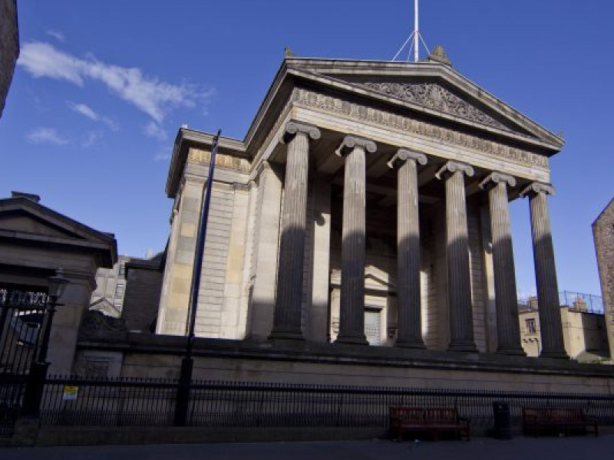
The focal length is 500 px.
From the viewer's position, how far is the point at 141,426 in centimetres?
1082

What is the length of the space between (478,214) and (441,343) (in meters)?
6.94

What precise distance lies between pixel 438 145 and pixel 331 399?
11761 millimetres

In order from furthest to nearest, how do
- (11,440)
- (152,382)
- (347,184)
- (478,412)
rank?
(347,184) → (478,412) → (152,382) → (11,440)

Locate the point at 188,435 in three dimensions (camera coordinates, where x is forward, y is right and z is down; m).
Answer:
(10.38, -2.41, 4.21)

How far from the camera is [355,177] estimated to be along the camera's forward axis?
18.3 meters

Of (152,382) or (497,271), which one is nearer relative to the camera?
(152,382)

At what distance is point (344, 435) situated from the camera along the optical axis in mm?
11643

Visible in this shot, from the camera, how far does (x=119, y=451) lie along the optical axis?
916 cm

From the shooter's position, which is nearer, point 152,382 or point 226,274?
point 152,382

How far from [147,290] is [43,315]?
20.2 m

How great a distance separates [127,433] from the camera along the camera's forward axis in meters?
9.99

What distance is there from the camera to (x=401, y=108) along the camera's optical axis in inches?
791

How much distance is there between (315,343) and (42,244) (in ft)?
25.6

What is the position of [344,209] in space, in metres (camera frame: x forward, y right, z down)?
(18.02, 1.35, -0.74)

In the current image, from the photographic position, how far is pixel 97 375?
40.3 feet

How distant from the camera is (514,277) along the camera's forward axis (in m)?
20.7

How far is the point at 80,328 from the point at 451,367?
11.2 meters

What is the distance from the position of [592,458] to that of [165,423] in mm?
9195

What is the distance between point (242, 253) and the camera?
22618 millimetres

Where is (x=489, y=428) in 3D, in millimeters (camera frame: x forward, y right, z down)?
(13173, 4869, 5312)

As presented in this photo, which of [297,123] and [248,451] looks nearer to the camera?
[248,451]

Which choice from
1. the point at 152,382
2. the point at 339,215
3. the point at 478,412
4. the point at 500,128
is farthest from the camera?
the point at 339,215
